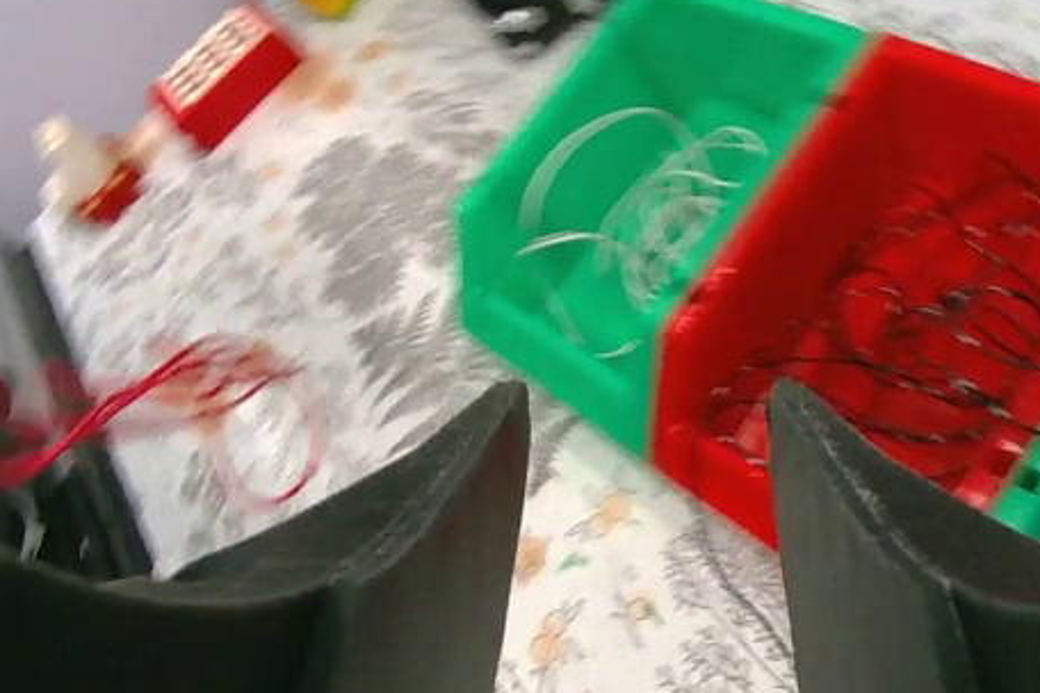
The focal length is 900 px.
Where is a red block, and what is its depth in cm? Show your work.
Position in the image: (240, 60)
Edge pixels: (176, 125), (276, 26)
Apparent size = √((276 - 176)² + (125 - 26)²) = 141 px
True size ≈ 9.4 cm
Distance = focal length · true size / apparent size = 900 · 9.4 / 141 = 60.0 cm
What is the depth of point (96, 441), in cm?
52.5
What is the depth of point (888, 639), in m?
0.08
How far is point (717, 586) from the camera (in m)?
0.34
